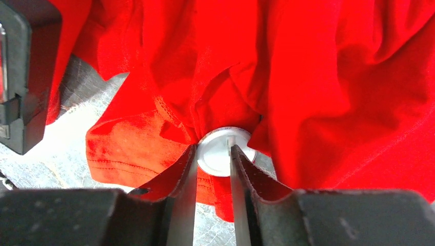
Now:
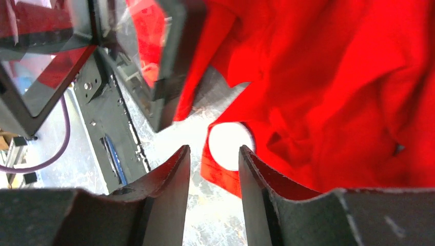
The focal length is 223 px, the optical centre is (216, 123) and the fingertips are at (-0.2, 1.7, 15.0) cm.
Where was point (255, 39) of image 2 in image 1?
[122, 24]
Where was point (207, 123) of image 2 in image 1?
[87, 123]
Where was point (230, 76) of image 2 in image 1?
[101, 67]
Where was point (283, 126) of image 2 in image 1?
[172, 113]
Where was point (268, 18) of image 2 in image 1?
[132, 1]
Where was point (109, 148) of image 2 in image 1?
out of view
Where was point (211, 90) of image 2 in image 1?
[82, 84]
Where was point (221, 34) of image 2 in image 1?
[79, 18]
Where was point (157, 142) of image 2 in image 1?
[20, 156]
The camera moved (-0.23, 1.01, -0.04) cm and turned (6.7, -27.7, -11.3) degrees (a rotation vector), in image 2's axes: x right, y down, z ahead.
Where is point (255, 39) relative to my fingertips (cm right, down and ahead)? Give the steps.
Same point in image 1: (122, 24)
Lens distortion: small
Corrected for the turn = (122, 24) rotated by (-6.7, 27.7, 11.3) degrees = (252, 54)
Disparity in y = 54 - 39 = 15 px
Pixels from centre = 54 - 123 = -69 px
Depth = (focal length * move down - pixels from centre * move ahead) / disparity = (223 * 1.01 - (-69) * (-0.04)) / 15 = (225.23 - 2.76) / 15 = 222.47 / 15 = 14.8 cm
Right of the camera = (x - centre x) * depth / focal length = (255 - 216) * 14.8 / 223 = 2.6 cm
Down from the camera = (y - centre y) * depth / focal length = (39 - 123) * 14.8 / 223 = -5.6 cm
From the fingertips = (right, down, depth) - fingertips = (2.6, -5.6, 14.8) - (-0.2, 1.7, 15.0) = (2.8, -7.3, -0.2) cm
Between the fingers? no
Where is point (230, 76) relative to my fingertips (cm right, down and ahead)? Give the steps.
Same point in image 1: (101, 67)
Lens distortion: small
Corrected for the turn = (101, 67) rotated by (-6.7, 27.7, 11.3) degrees = (227, 90)
Disparity in y = 90 - 76 = 14 px
Pixels from centre = 90 - 123 = -33 px
Depth = (focal length * move down - pixels from centre * move ahead) / disparity = (223 * 1.01 - (-33) * (-0.04)) / 14 = (225.23 - 1.32) / 14 = 223.91 / 14 = 16.0 cm
Right of the camera = (x - centre x) * depth / focal length = (230 - 216) * 16.0 / 223 = 1.0 cm
Down from the camera = (y - centre y) * depth / focal length = (76 - 123) * 16.0 / 223 = -3.4 cm
From the fingertips = (right, down, depth) - fingertips = (1.0, -3.4, 16.0) - (-0.2, 1.7, 15.0) = (1.2, -5.1, 1.0) cm
Between the fingers? no
